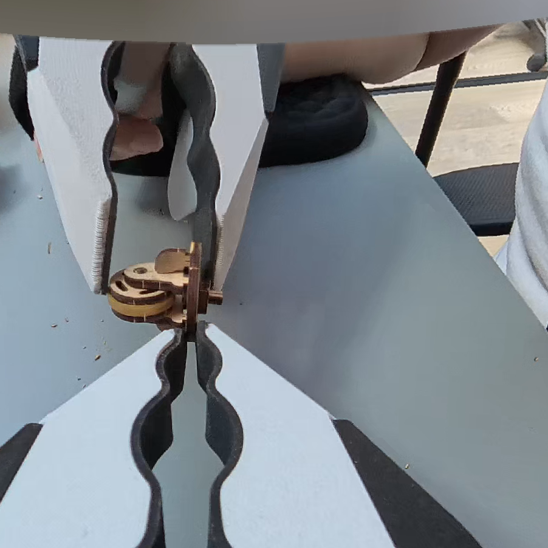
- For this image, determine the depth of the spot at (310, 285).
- 25.1 cm
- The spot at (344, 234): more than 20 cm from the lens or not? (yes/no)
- yes
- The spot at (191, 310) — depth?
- 14.0 cm
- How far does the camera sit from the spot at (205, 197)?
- 16.4 cm
